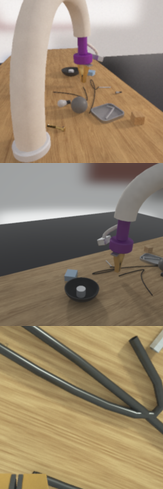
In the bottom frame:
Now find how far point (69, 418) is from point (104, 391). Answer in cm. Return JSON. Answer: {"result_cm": 1.9}
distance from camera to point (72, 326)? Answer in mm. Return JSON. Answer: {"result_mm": 115}
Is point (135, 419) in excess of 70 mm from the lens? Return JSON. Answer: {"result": true}
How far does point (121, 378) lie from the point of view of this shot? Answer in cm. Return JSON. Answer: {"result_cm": 12.4}
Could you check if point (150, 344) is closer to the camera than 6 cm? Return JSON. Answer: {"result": false}
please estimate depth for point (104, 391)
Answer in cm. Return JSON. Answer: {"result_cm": 12.5}
